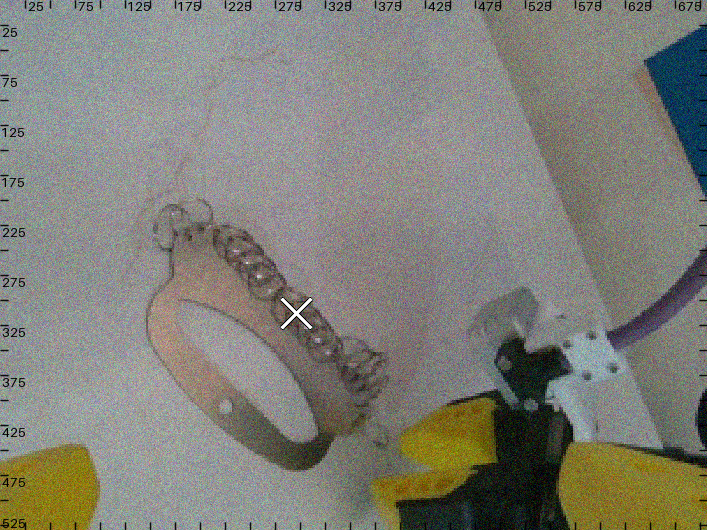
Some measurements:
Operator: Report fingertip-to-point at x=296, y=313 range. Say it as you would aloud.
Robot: Eighteen centimetres.
